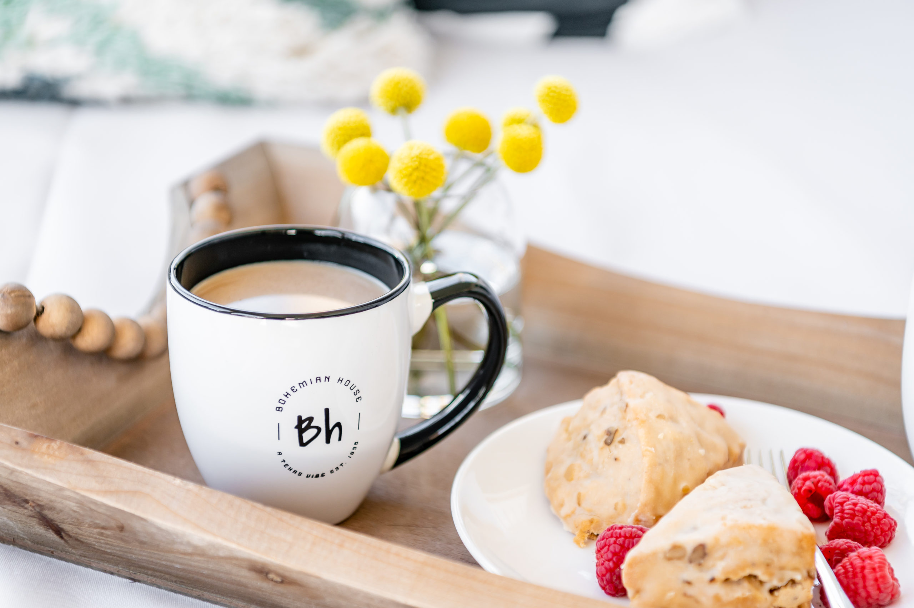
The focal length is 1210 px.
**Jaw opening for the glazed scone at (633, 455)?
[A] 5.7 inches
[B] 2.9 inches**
[B] 2.9 inches

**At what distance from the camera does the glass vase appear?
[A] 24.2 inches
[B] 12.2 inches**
[A] 24.2 inches

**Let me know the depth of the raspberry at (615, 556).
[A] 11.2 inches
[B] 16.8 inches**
[B] 16.8 inches

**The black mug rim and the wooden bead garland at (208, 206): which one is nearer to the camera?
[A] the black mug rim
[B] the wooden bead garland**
[A] the black mug rim

